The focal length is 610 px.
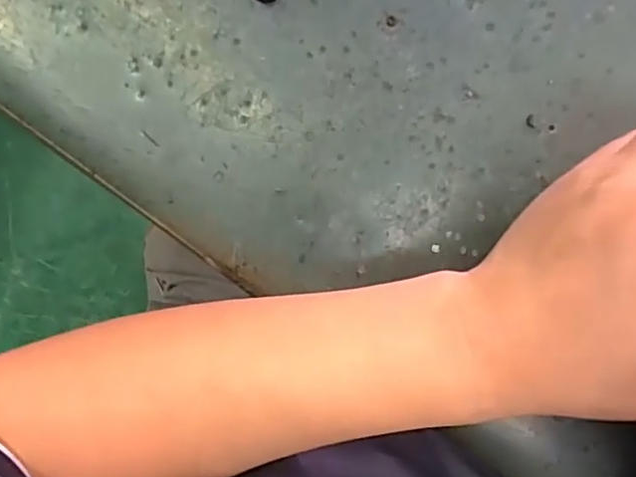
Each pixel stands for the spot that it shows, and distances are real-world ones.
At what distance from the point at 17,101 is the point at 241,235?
0.137 meters

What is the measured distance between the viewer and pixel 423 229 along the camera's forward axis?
315mm

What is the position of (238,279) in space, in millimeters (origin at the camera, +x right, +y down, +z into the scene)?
(-42, 21, 318)

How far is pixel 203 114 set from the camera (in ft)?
1.016

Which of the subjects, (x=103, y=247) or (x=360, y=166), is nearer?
(x=360, y=166)

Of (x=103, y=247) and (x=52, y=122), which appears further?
(x=103, y=247)

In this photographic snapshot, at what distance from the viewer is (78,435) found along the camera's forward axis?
0.779 ft

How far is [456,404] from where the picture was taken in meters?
0.235

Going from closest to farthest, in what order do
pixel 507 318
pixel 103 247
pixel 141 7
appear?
pixel 507 318
pixel 141 7
pixel 103 247

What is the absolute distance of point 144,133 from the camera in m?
0.311

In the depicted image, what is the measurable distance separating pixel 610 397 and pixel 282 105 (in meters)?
0.193

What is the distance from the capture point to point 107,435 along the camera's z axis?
0.240m

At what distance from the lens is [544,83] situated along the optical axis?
308mm

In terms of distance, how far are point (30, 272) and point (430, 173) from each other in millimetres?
959

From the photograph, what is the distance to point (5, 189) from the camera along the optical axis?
107.4 centimetres

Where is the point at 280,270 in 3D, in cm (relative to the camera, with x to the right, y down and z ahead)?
(-2.0, 1.6, 31.5)

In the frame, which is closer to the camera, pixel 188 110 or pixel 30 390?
pixel 30 390

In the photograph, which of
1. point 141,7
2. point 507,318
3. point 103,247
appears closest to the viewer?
point 507,318

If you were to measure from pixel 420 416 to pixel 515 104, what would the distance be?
0.163 metres

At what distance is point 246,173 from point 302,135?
3.4 cm

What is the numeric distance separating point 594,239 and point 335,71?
0.494 ft

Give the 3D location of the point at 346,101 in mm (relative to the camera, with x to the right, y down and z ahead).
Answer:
(14, -70, 308)

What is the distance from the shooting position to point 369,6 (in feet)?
0.993
